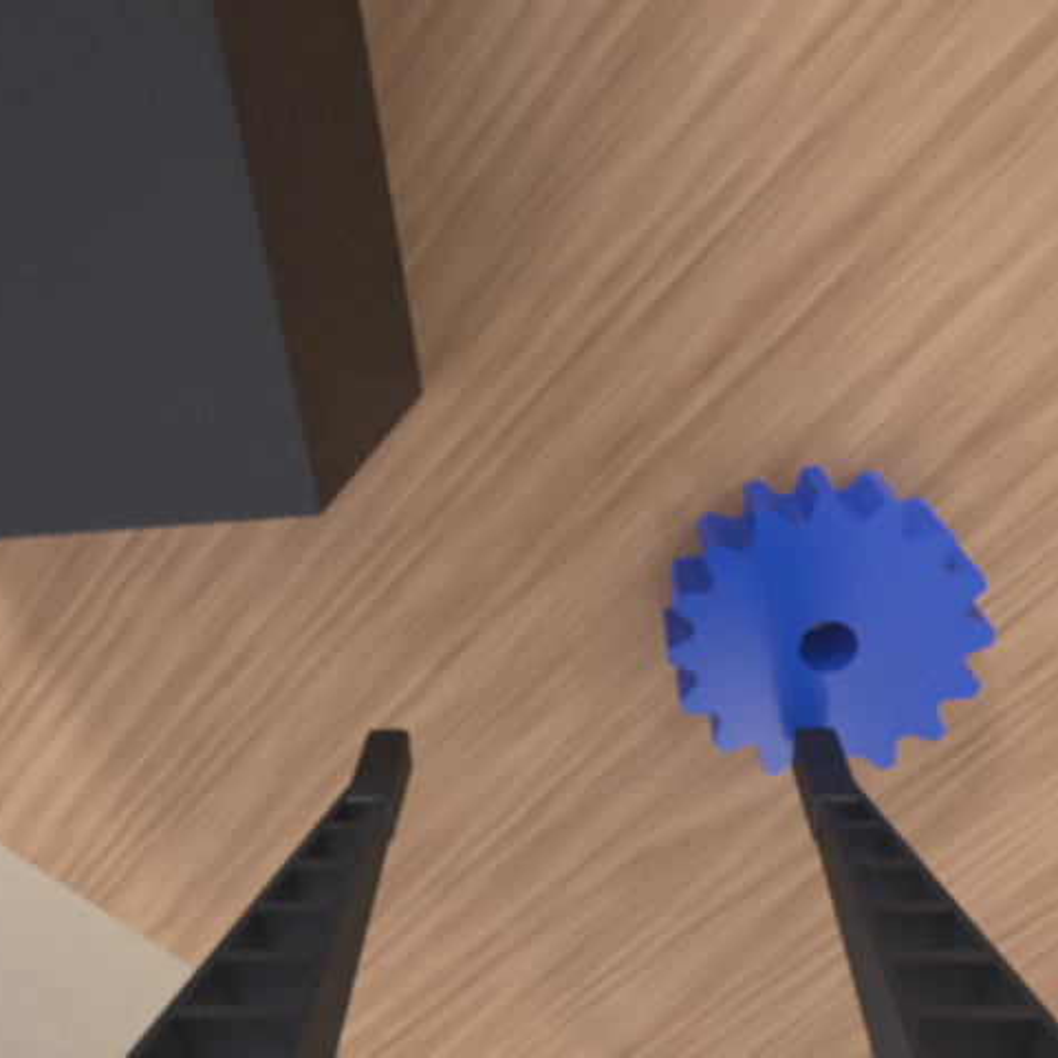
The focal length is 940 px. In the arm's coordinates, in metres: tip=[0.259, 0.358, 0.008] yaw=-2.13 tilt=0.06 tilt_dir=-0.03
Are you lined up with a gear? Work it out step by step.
Gear: pixel (807, 583)
Spot straight below the gripper: (603, 686)
Error right in the picture ≈ 0.034 m
Error up in the picture ≈ 0.030 m
Picture right, in the arm's axes = (cos(yaw), sin(yaw)) = (cos(-2.13), sin(-2.13)) = (-0.531, -0.848)
Picture up, in the arm's axes = (-sin(yaw), cos(yaw)) = (0.848, -0.531)
Move = error right × picture right + error up × picture up = 0.034 × (-0.531, -0.848) + 0.030 × (0.848, -0.531) = (0.007, -0.045) m
New position = tip + move = (0.259, 0.358) + (0.007, -0.045) = (0.266, 0.313) m
Distance to move = √(0.007² + (-0.045)²) = 0.046 m
Lined up (within 0.02 m)? 0.046 ≥ 0.02, so no
